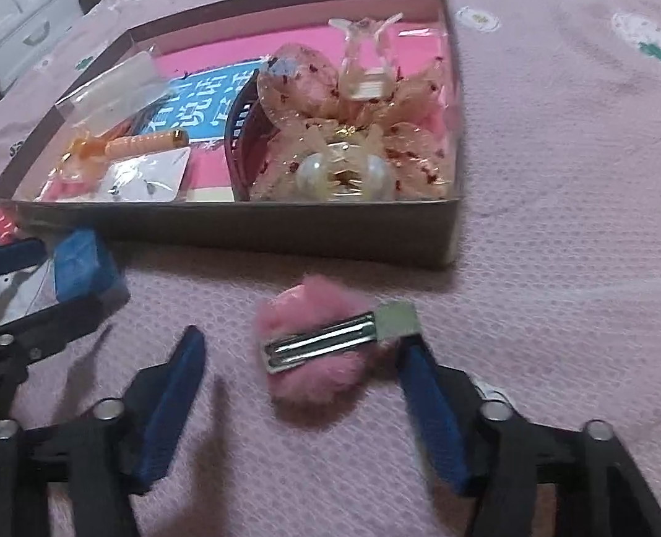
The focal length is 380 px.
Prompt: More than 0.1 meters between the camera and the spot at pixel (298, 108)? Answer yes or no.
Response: Yes

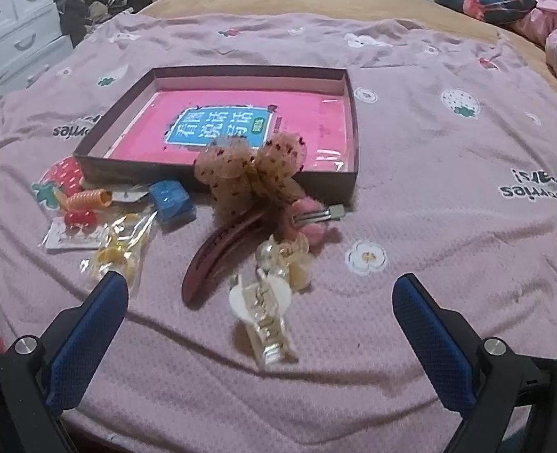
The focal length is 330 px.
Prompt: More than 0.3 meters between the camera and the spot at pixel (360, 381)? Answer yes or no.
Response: No

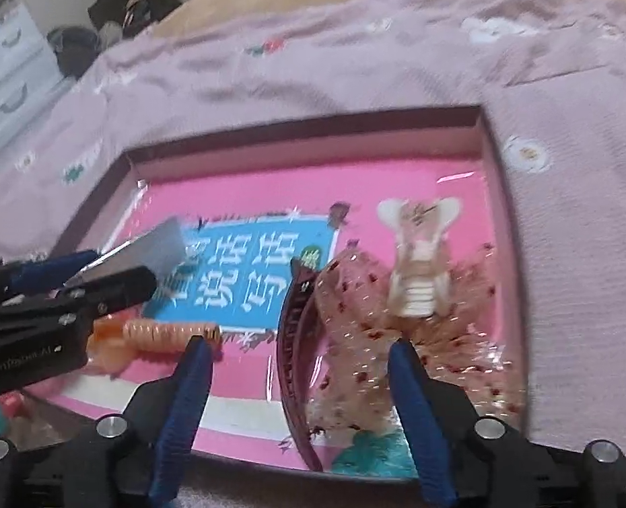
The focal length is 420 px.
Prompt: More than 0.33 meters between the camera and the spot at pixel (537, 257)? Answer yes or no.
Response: No

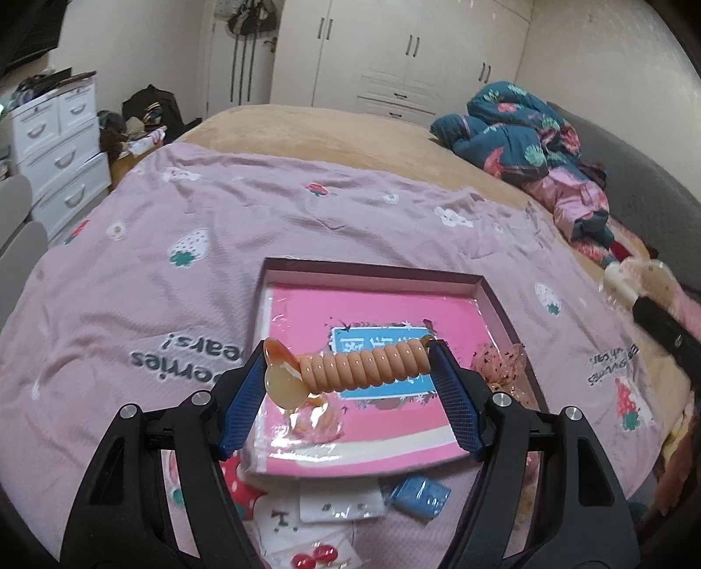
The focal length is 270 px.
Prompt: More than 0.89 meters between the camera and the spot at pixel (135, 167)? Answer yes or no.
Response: No

